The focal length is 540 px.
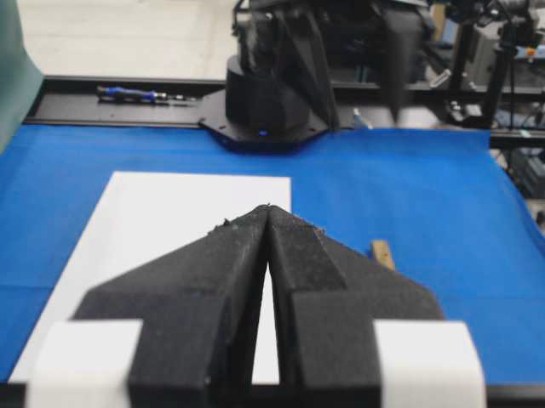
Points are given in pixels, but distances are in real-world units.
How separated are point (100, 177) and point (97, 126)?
143 millimetres

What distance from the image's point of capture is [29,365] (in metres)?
0.093

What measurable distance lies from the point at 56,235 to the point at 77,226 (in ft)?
0.081

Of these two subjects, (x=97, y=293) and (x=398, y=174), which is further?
(x=398, y=174)

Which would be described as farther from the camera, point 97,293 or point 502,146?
point 502,146

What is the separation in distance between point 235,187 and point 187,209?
0.235 feet

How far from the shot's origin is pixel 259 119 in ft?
2.469

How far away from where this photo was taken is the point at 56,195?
0.641 m

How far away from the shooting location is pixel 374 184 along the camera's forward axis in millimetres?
683

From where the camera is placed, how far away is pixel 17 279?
0.100m

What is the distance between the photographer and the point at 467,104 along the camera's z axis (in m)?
0.906

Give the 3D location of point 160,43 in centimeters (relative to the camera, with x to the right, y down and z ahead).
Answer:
(-57.2, -87.6, 299.6)

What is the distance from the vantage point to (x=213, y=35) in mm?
3149

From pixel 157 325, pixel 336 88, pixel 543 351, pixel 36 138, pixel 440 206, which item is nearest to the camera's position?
pixel 157 325

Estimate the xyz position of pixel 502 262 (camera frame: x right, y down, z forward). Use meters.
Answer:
(0.048, 0.012, 0.109)

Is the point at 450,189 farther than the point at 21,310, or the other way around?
the point at 450,189

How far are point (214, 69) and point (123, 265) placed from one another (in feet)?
8.812

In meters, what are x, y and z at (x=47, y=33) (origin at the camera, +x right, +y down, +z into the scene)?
(-1.240, -0.965, 3.088)

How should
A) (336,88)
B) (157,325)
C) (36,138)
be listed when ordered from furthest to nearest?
1. (336,88)
2. (36,138)
3. (157,325)

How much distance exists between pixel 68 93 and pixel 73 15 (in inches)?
111.25

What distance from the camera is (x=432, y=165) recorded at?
727 mm

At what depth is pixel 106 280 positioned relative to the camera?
123 millimetres

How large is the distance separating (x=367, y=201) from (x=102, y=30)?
9.541ft
